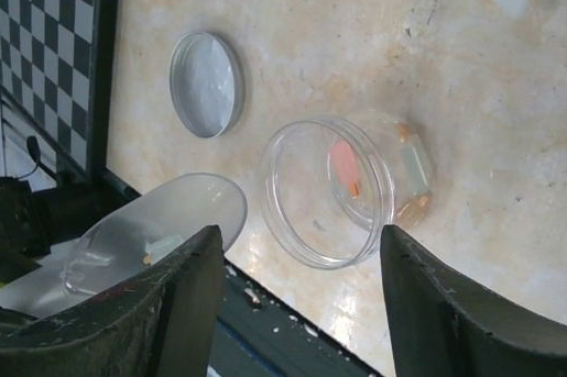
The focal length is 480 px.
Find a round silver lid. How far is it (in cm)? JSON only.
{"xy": [208, 91], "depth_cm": 39.0}
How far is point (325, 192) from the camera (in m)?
0.33
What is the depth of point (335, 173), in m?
0.32
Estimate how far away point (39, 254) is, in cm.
48.2
